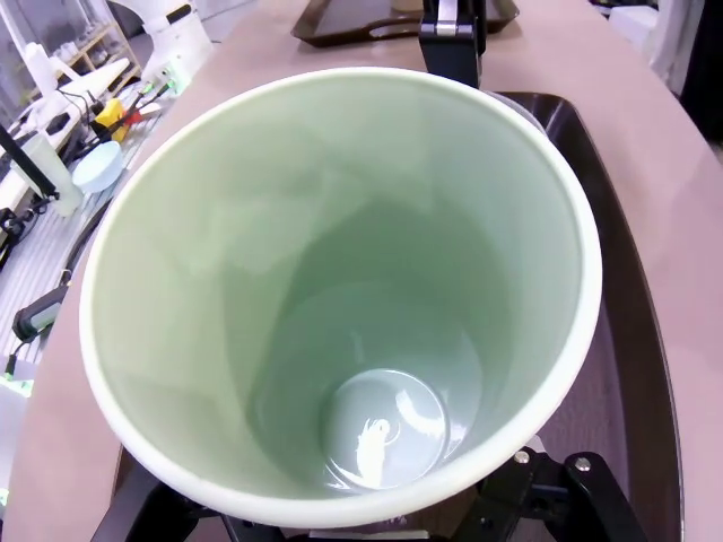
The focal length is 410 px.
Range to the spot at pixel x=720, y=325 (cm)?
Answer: The spot at pixel x=720, y=325 sits 19cm from the camera.
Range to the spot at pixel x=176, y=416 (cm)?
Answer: The spot at pixel x=176, y=416 sits 8cm from the camera.
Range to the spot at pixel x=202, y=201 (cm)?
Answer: The spot at pixel x=202, y=201 sits 11cm from the camera.
